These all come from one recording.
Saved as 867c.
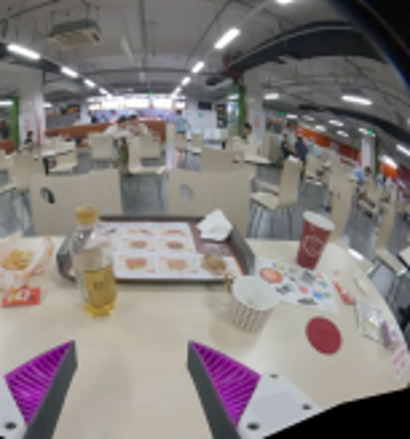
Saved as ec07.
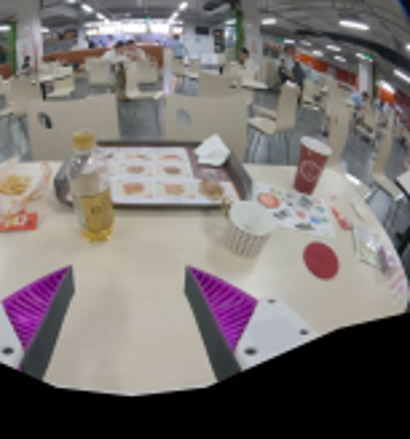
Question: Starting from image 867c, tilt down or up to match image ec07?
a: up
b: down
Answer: b

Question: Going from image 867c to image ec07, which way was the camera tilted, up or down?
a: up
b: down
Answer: b

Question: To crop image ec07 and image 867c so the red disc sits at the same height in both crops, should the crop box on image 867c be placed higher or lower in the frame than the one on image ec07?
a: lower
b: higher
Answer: a

